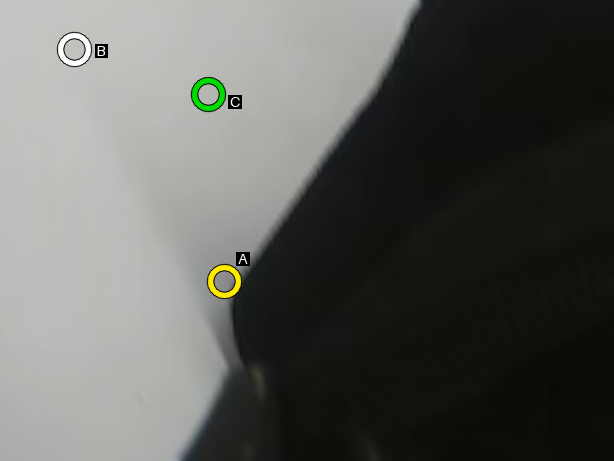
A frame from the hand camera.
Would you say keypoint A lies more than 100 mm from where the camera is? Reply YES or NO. YES.
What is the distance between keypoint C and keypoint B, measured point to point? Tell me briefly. ~45 mm
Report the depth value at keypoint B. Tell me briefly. Estimated at 311 mm.
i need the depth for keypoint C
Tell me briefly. Maybe 312 mm.
